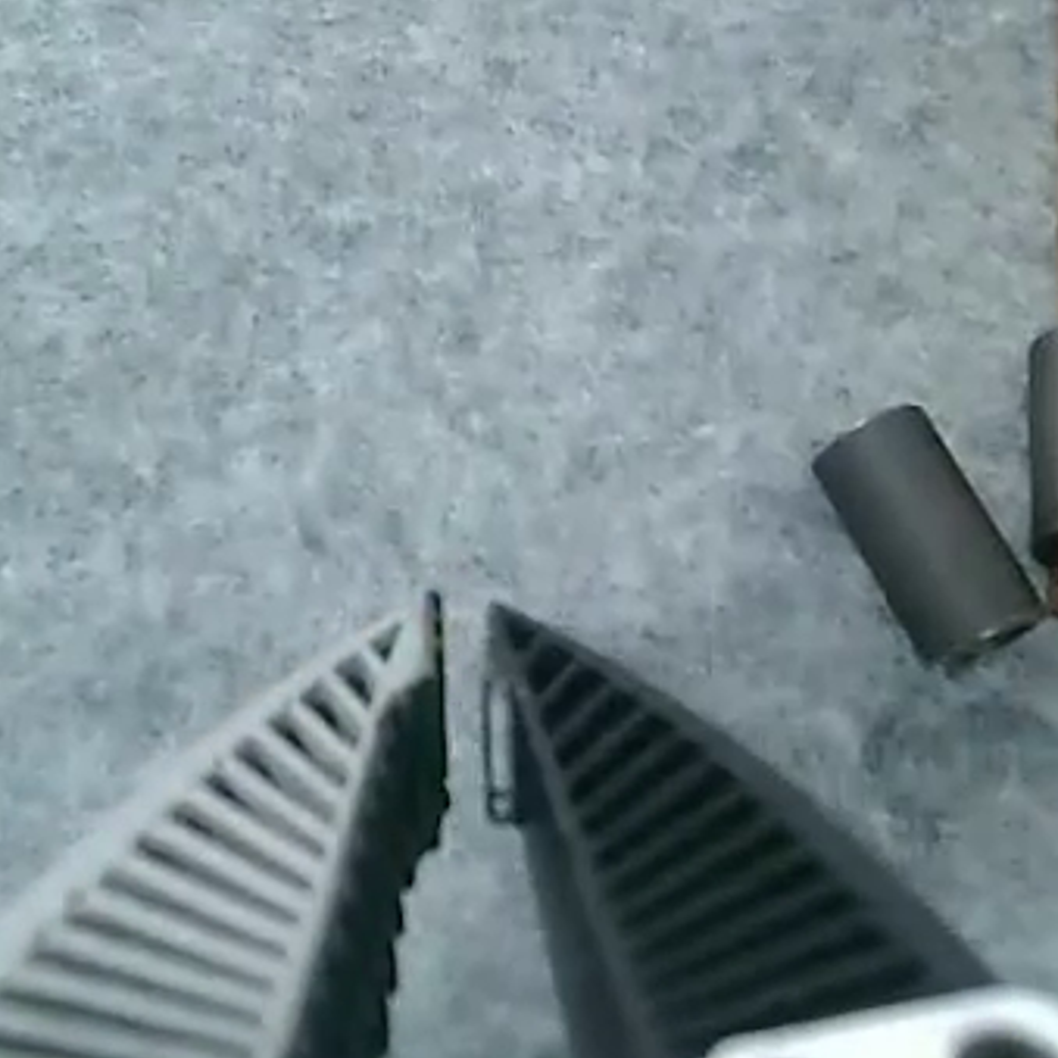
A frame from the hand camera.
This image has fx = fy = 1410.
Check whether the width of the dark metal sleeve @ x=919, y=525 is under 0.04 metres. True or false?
True.
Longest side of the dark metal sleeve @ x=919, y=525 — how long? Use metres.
0.031 metres.
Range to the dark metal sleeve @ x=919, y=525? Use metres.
0.175 metres.
